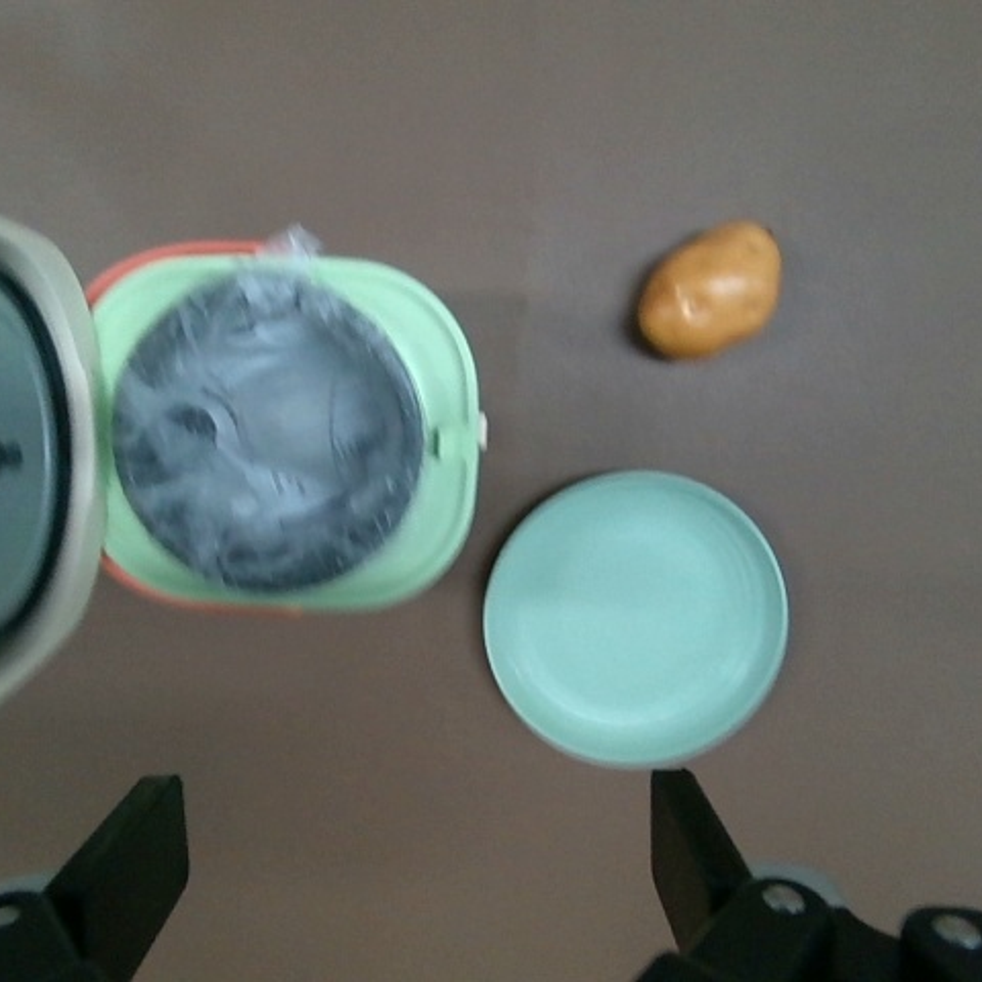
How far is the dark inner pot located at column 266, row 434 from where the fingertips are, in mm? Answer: 216 millimetres
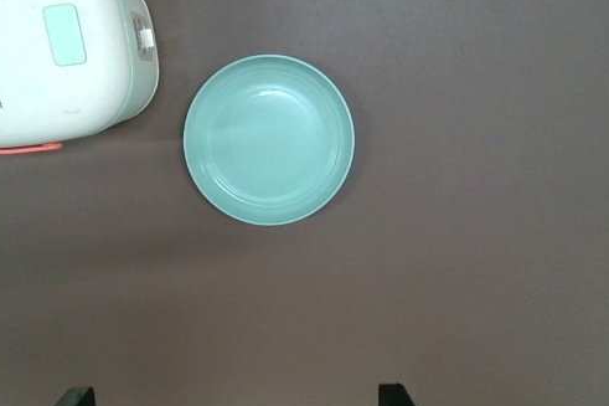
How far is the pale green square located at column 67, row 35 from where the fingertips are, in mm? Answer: 326 millimetres
